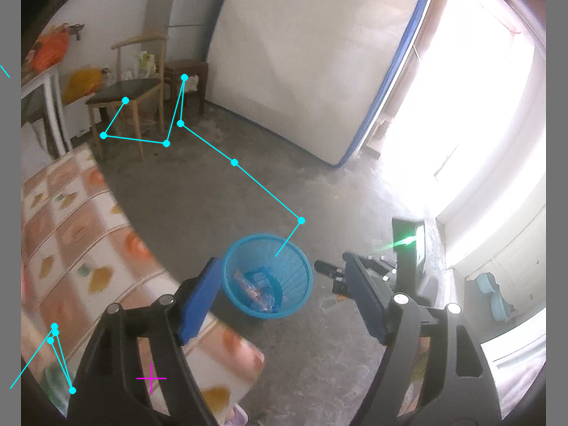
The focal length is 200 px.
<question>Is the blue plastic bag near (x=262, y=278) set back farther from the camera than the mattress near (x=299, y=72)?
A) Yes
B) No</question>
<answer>B) No</answer>
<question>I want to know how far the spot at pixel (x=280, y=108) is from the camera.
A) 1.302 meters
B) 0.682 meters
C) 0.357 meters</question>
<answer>A) 1.302 meters</answer>
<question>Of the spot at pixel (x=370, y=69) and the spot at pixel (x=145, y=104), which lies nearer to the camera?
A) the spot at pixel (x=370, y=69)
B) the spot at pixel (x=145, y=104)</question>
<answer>A) the spot at pixel (x=370, y=69)</answer>
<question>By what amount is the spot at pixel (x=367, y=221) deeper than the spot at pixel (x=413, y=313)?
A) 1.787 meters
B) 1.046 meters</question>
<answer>B) 1.046 meters</answer>
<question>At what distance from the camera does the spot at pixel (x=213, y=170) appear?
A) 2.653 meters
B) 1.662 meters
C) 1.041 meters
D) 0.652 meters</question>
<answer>C) 1.041 meters</answer>
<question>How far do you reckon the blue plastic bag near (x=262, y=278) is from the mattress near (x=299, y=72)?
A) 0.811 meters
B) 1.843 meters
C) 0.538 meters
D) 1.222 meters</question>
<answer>D) 1.222 meters</answer>
